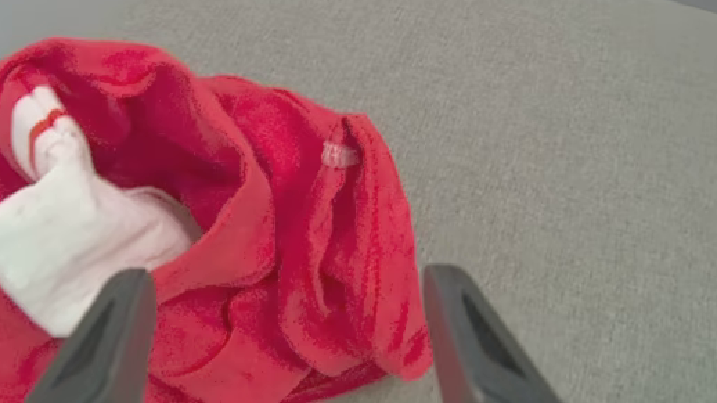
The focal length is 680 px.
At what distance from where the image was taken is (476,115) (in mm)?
380

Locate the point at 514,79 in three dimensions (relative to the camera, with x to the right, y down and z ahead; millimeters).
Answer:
(89, -70, 402)

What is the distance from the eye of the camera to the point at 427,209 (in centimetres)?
33.3

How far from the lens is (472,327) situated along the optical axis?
94 mm

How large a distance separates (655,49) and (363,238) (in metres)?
0.287

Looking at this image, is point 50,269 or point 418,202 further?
point 418,202

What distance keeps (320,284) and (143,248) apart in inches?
2.36

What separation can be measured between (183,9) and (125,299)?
1.202ft

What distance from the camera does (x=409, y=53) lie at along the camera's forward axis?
1.345 feet

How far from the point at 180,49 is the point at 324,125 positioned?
0.203 metres

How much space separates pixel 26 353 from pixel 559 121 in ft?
0.964

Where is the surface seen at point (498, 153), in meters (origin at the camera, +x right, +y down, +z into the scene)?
(0.073, -0.025, 0.364)

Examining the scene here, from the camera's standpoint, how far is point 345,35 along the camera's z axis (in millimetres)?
416

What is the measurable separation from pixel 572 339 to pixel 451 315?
0.225 m

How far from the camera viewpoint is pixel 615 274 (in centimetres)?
32.6

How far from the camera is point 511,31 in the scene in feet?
1.404

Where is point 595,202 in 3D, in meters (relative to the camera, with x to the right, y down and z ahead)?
(0.118, 0.001, 0.351)

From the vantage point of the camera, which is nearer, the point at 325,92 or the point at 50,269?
the point at 50,269

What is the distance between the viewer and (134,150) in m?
0.230

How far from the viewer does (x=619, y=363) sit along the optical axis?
29.9 centimetres
